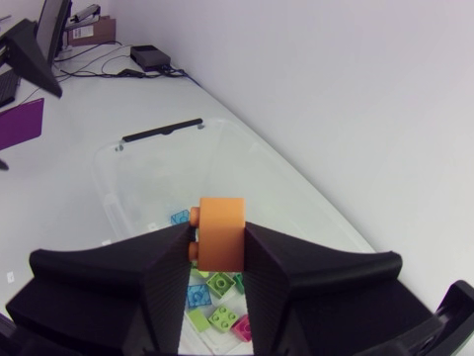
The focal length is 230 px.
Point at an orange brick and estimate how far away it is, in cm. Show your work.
Pixel: (223, 222)
Endpoints: (215, 271), (218, 197)
Size in pixels = √((218 − 215)² + (271 − 197)²) = 74 px
Real size ≈ 3.0 cm
Distance = focal length × real size ÷ size in pixels = 230 × 3.0 ÷ 74 = 9.3 cm
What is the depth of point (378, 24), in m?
0.278
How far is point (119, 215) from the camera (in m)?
0.169
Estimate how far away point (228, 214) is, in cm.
8.9
